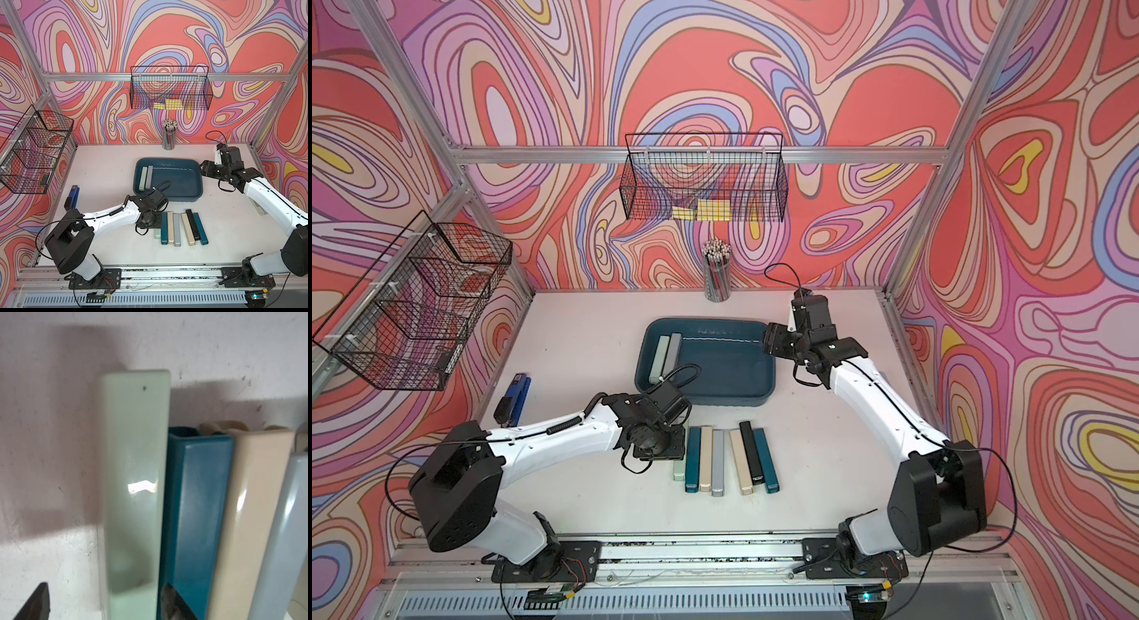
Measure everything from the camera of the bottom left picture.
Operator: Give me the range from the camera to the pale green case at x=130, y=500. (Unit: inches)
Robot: About 3.5 inches from the camera.
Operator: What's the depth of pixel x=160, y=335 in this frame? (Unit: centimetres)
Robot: 10.6 centimetres, roughly.
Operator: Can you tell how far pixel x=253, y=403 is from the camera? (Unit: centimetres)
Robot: Roughly 13.7 centimetres from the viewpoint.
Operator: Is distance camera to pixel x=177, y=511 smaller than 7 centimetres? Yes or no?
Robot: no
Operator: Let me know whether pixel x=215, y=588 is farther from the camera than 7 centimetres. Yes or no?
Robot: yes
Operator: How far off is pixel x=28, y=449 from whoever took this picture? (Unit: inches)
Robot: Pixel x=28, y=449 sits about 3.7 inches away.
